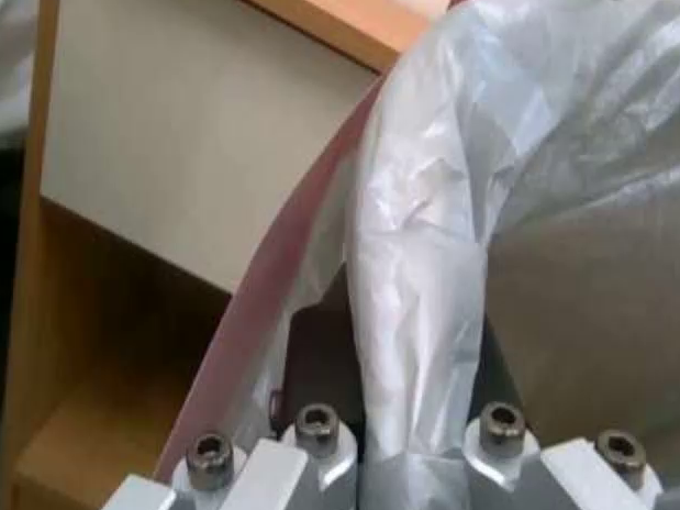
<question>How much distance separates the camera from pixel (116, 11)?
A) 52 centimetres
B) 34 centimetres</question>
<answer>B</answer>
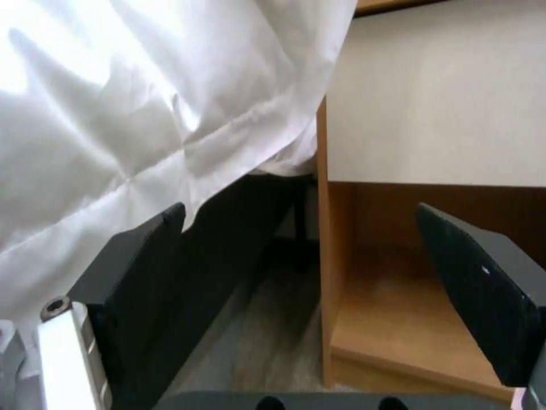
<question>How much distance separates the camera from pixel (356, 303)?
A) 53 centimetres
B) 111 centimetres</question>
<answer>A</answer>
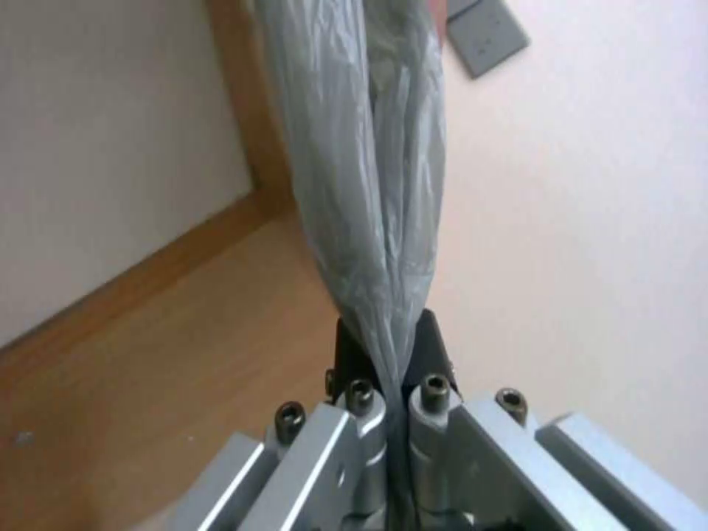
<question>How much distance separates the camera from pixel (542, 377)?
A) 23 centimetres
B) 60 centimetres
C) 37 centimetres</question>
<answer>C</answer>
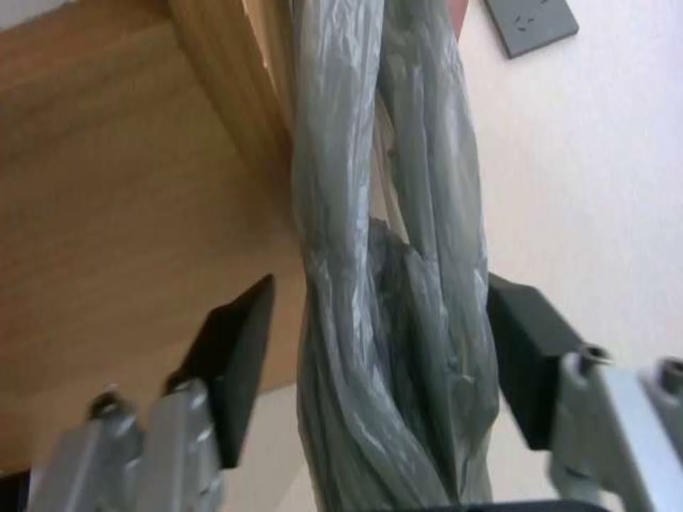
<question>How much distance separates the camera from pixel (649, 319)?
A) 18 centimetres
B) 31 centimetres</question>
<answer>B</answer>
